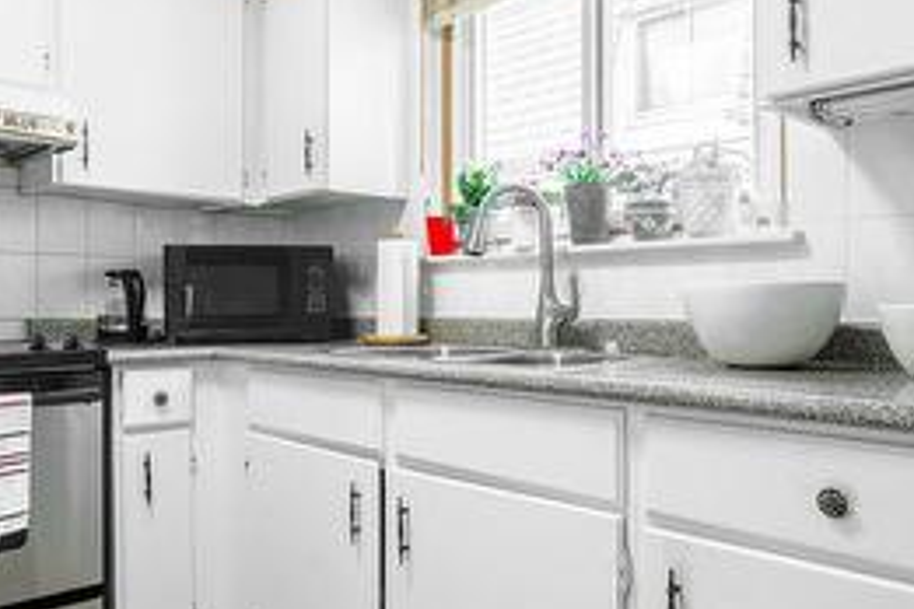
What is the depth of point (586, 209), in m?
2.248
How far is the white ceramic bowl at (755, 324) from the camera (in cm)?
153.0
